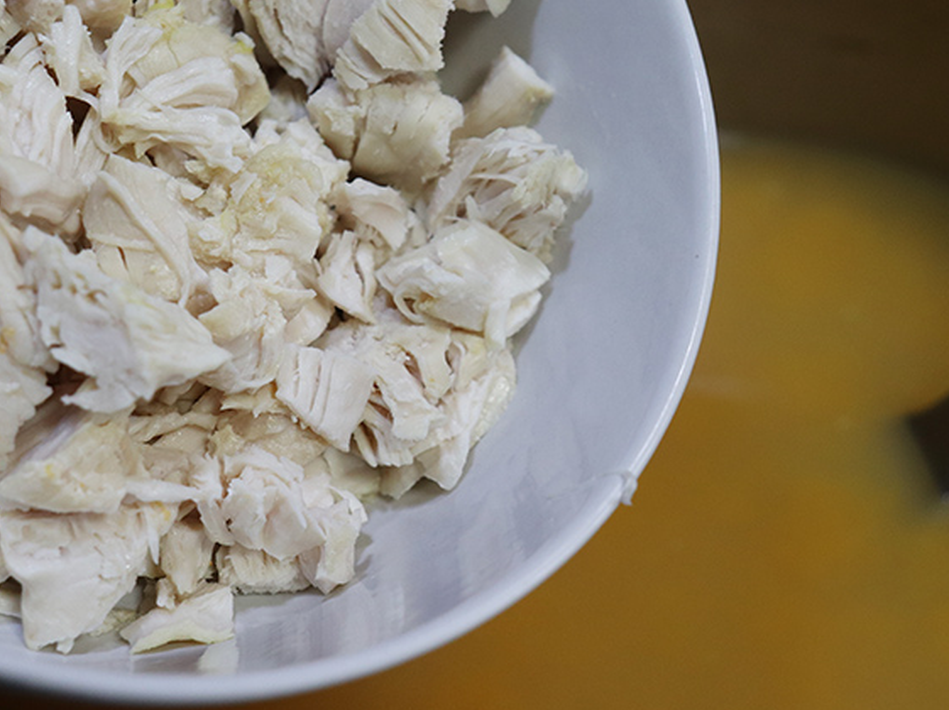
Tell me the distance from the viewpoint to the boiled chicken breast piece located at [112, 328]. 23.3 centimetres.
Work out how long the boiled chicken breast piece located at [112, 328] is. 3.5 centimetres.
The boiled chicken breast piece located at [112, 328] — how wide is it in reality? 2.2 centimetres.
